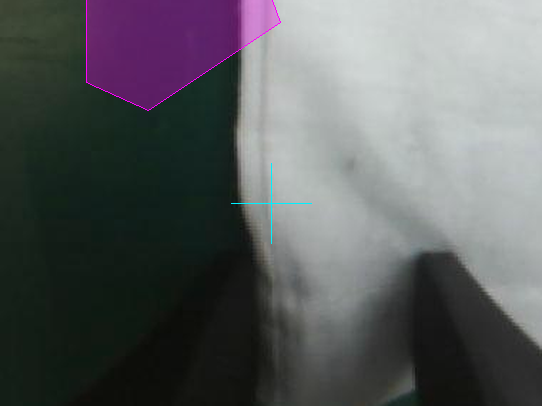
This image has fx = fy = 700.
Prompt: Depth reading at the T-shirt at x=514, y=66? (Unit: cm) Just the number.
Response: 10

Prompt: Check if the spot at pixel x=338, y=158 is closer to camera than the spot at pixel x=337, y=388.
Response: Yes

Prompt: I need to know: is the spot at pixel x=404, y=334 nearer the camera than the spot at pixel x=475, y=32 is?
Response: No

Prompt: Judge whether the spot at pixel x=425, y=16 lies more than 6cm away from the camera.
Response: Yes

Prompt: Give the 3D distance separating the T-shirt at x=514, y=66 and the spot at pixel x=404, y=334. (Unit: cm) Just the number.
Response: 5

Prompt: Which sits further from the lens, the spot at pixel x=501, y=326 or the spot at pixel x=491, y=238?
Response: spot at pixel x=491, y=238

